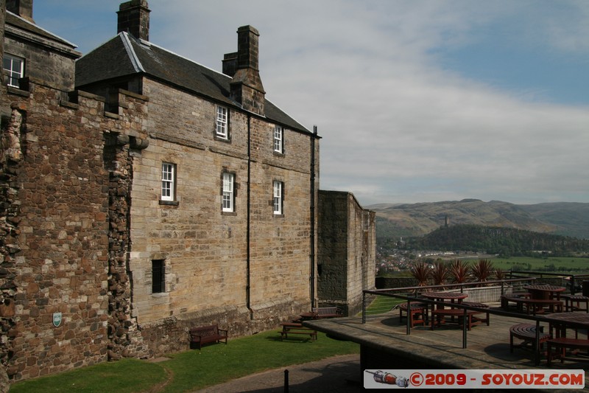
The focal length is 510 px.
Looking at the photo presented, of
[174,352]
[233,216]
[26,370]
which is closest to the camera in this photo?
[26,370]

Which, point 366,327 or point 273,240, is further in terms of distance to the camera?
point 273,240

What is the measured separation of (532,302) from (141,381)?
1051 centimetres

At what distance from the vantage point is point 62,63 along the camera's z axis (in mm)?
19391

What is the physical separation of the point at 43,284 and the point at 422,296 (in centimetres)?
1034

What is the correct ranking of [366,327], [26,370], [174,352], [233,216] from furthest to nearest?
[233,216], [174,352], [26,370], [366,327]

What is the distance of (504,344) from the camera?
9586mm

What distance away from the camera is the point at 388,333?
10.7 metres

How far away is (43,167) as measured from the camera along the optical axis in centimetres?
1439

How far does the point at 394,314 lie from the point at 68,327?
942 cm

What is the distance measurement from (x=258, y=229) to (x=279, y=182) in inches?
126

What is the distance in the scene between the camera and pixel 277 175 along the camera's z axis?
25703 millimetres

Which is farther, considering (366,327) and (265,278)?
(265,278)

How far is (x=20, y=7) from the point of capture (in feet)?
68.3

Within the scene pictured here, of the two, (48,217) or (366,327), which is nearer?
(366,327)

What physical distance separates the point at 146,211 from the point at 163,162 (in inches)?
83.2

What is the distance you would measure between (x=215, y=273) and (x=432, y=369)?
13277 mm

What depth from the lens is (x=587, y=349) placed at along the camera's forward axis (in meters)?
7.83

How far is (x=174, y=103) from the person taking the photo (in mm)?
19219

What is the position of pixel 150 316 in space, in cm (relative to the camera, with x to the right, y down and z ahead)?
(-502, 419, 1772)

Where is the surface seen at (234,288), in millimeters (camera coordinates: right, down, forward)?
(-2642, 4053, 22359)

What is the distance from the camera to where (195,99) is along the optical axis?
2033 cm

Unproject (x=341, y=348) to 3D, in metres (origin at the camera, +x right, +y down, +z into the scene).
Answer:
(1.91, 6.19, 20.73)
